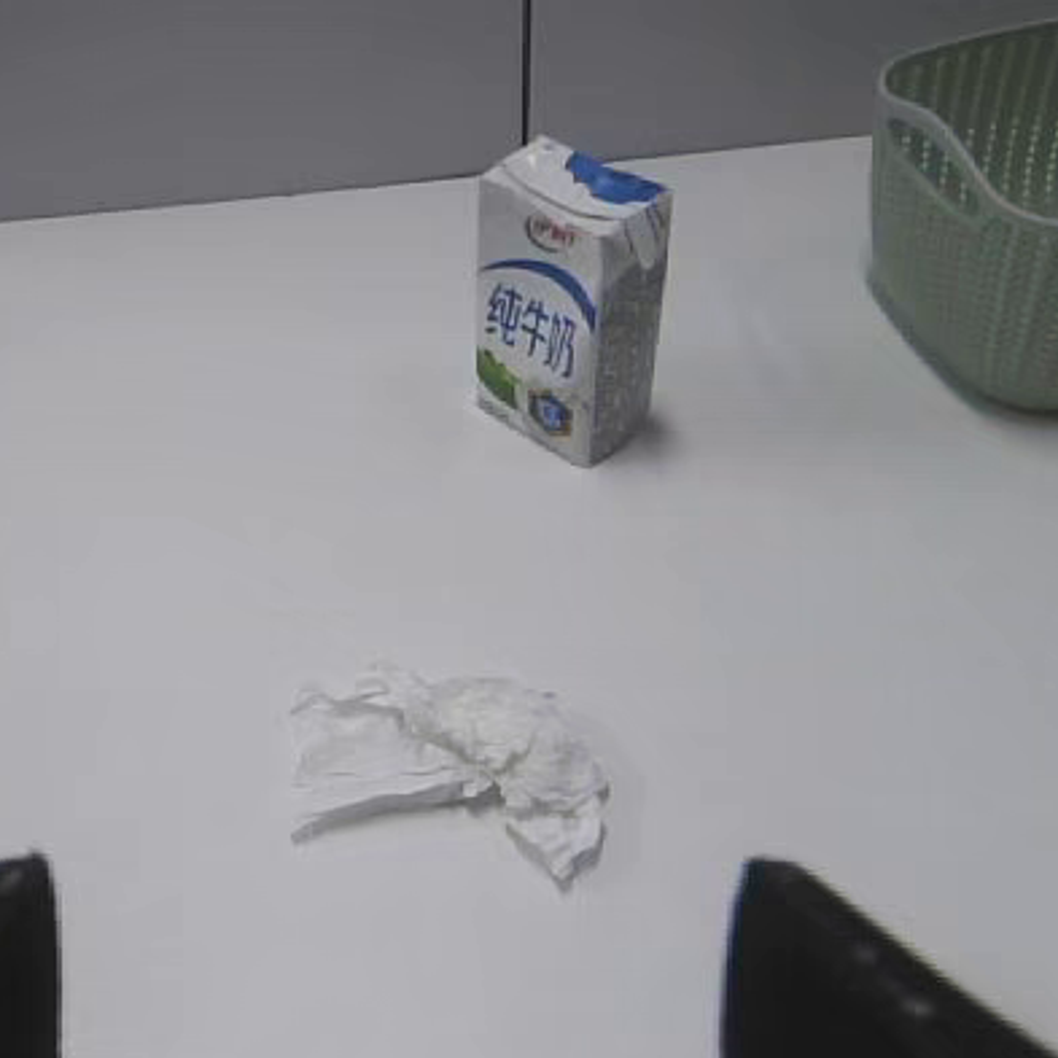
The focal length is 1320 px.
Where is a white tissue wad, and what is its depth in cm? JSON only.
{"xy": [399, 741], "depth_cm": 43.4}
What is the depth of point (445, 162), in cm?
69.1
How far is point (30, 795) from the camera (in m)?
0.43
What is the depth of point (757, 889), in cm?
11.0
